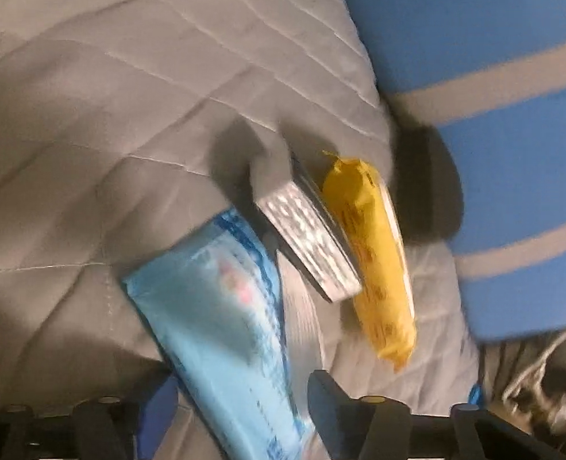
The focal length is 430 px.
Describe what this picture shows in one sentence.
A light blue packet, a small box with a silvery patterned side and a yellow wrapped item lie on a grey quilted surface, with a blue object with beige stripes at the upper right and dark gripper parts along the bottom edge.

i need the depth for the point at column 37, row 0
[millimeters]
Close to 124 millimetres.

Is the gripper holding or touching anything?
The gripper doesn't appear to be holding anything, though its fingers are close to the light blue packet.

